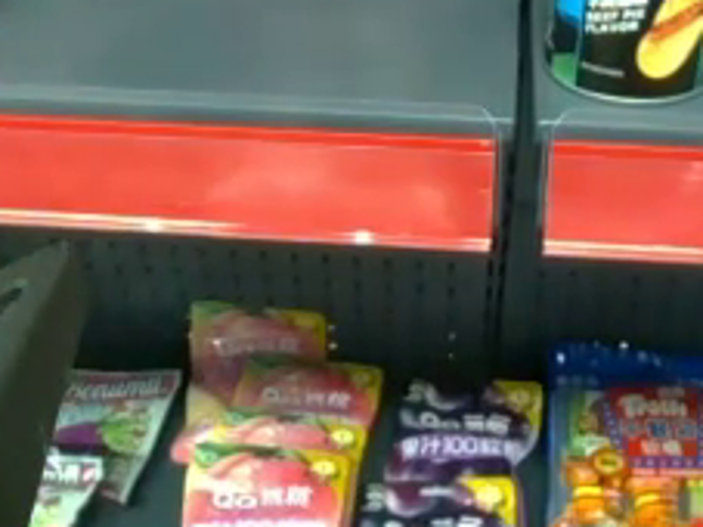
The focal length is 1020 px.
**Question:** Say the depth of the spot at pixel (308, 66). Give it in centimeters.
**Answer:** I'd estimate 39.1 centimeters.

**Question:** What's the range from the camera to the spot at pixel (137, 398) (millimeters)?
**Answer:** 816 millimeters from the camera.

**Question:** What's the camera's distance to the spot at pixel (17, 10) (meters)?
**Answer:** Depth: 0.446 meters.

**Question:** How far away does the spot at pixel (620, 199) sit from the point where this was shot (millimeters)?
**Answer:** That's 349 millimeters.

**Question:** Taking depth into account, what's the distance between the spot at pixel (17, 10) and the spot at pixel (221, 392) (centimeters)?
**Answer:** I'd say 42.8 centimeters.

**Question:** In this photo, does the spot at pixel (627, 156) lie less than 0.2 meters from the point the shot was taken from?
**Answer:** no

